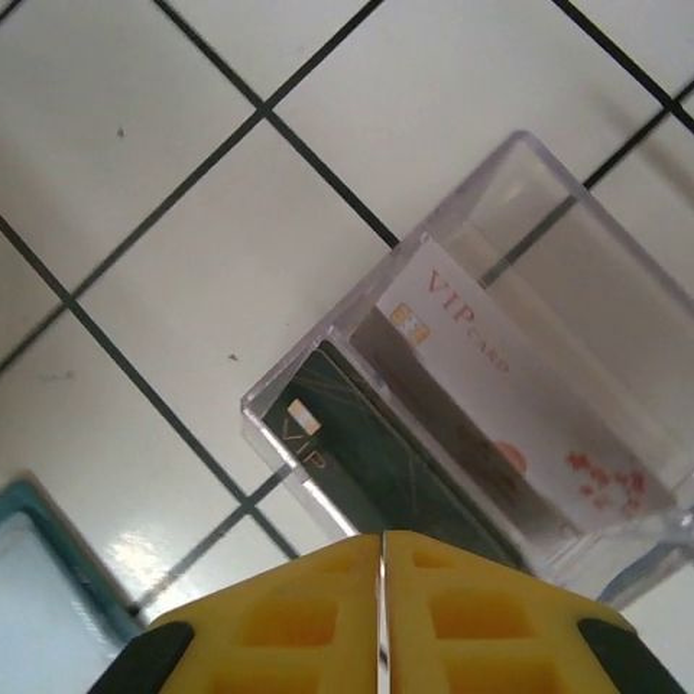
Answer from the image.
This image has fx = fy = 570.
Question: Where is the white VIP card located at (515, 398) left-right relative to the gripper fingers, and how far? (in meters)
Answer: Right by 0.035 m

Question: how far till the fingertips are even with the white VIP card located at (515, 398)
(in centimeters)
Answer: 5.6 cm

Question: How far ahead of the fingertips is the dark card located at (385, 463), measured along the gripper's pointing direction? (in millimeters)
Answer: 52 mm

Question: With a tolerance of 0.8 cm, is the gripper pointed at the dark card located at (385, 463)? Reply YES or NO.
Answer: NO

